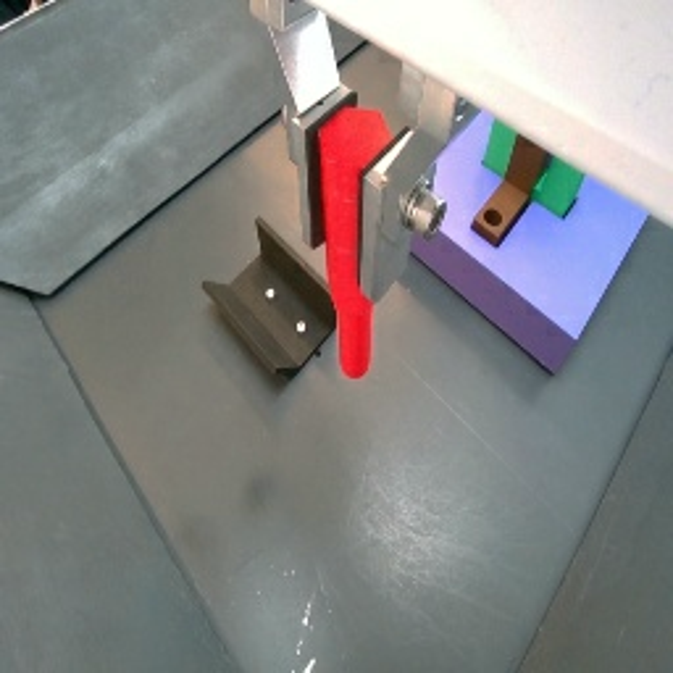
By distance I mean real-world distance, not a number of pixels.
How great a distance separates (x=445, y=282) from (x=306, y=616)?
0.301m

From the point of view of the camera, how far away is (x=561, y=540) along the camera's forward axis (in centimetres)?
35.4

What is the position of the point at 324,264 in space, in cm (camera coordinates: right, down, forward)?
(-0.5, -6.5, 49.1)

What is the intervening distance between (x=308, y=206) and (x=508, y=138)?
1.253ft

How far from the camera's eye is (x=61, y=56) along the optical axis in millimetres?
475

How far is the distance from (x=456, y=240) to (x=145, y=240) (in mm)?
376

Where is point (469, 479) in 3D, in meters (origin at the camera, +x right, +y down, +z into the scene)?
(0.130, 0.100, 0.379)

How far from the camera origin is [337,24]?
65.4cm

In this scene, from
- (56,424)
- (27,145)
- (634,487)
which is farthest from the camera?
(27,145)

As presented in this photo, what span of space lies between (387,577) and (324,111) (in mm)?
305

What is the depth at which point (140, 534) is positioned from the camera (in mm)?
352

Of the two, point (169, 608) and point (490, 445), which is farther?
point (490, 445)

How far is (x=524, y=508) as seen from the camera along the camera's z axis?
36.6cm

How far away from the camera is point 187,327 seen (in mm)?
460

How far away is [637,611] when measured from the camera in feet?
0.945

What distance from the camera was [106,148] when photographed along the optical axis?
1.642ft

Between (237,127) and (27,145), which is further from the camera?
(237,127)

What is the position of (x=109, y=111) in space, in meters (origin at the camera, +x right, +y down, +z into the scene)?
(-0.271, -0.207, 0.500)

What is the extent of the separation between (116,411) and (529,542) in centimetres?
40.5

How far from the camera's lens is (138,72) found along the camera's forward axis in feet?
1.690

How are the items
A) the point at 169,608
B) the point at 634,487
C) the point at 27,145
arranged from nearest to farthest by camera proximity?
the point at 169,608, the point at 634,487, the point at 27,145

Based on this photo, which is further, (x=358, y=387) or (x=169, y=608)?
(x=358, y=387)

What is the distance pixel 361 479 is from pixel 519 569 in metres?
0.145
